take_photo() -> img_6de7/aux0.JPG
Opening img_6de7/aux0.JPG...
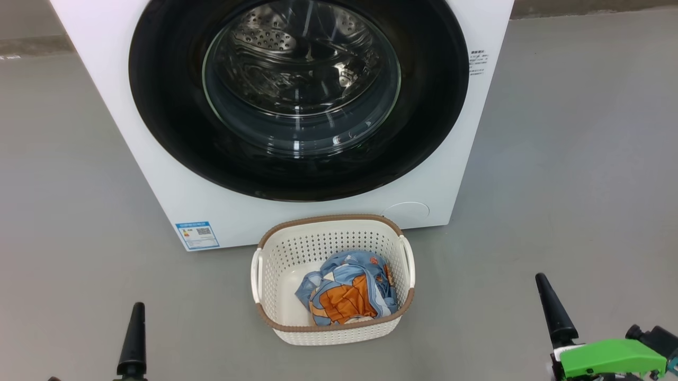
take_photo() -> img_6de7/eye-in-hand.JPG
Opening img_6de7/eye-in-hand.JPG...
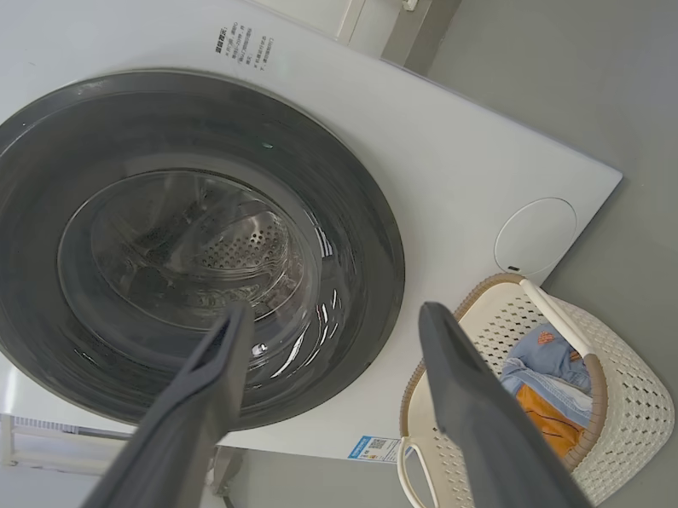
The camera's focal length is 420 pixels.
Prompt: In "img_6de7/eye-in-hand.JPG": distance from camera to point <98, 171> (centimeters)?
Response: 36.9cm

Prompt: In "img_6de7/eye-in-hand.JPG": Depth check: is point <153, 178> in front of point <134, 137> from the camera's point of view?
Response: no

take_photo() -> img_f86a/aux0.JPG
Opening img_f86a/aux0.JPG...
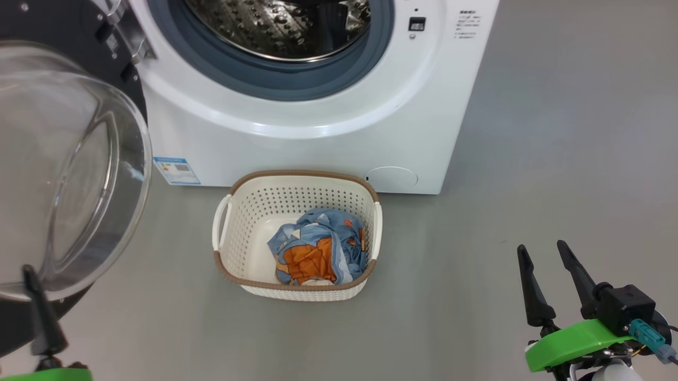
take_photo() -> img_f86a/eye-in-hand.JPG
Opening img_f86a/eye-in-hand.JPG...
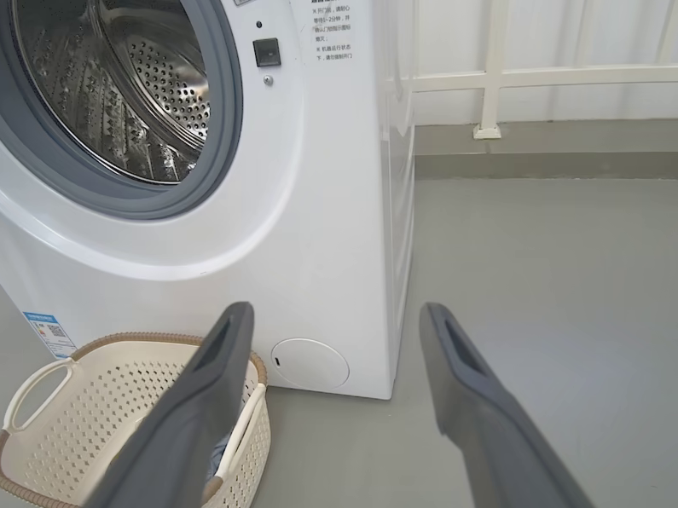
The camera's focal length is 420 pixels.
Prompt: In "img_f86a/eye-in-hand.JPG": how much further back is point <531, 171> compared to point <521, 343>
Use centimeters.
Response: 39.5cm

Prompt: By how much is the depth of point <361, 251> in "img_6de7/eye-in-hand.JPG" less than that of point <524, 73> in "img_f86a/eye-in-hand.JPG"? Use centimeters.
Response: 57.7cm

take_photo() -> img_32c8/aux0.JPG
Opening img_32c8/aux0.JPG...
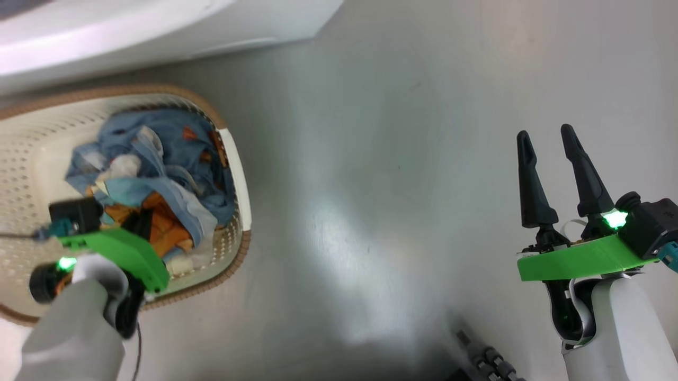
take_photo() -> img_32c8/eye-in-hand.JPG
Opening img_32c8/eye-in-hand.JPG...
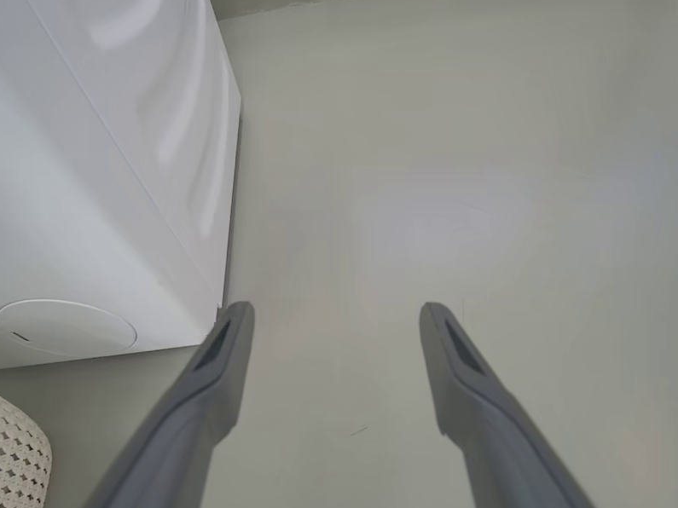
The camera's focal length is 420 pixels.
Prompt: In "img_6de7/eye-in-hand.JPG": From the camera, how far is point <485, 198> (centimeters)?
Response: 47.3cm

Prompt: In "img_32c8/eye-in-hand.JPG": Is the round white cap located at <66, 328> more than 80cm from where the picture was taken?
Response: no

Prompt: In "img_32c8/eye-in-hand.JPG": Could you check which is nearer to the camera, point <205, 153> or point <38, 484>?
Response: point <38, 484>

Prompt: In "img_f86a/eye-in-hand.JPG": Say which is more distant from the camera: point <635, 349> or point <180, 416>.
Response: point <635, 349>

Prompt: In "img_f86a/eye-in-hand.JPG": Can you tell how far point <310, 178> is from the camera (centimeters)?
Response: 38.3cm

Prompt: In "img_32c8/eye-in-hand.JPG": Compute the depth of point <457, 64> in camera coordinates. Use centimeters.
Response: 61.4cm

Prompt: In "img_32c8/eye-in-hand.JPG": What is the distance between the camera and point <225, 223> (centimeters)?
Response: 45.1cm

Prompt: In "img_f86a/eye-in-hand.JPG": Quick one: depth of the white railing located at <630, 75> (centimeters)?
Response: 97.4cm

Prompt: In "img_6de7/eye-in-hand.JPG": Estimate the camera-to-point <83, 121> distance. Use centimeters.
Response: 32.5cm

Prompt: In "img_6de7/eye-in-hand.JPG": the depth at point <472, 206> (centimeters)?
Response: 47.5cm

